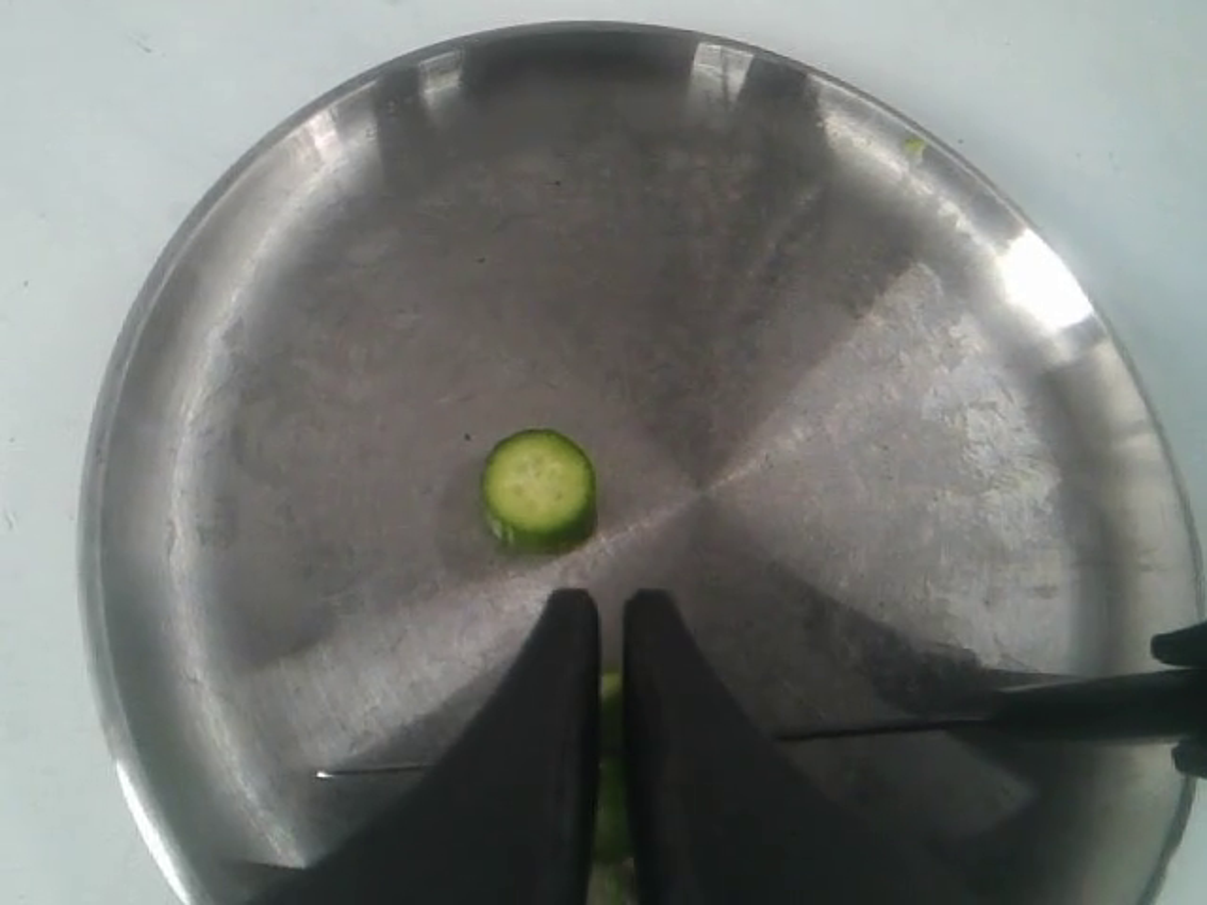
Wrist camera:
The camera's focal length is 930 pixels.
the cut round green slice width (cm): 2.5
viewer distance to the cut round green slice (cm): 20.3
the steel plate depth (cm): 25.2
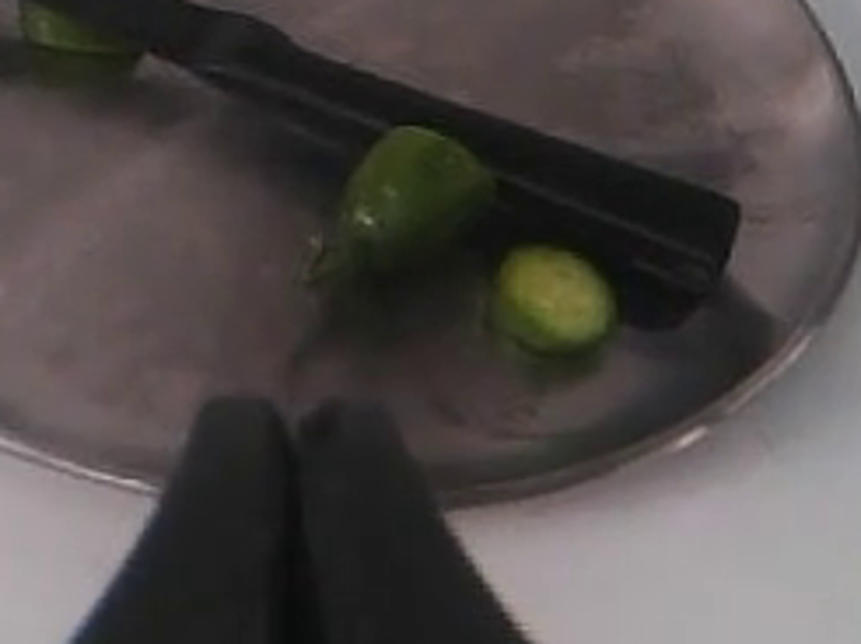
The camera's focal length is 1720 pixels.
the cut slice width (cm): 2.3
viewer distance to the cut slice (cm): 32.7
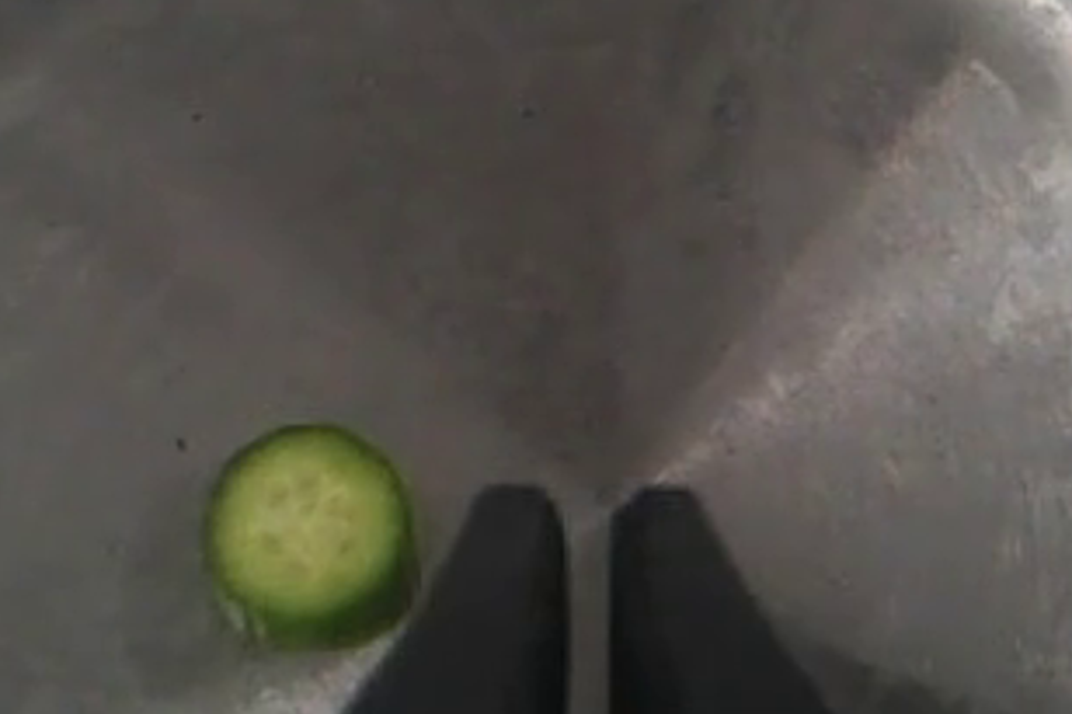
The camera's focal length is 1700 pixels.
the vegetable width (cm): 2.6
viewer distance to the vegetable (cm): 21.5
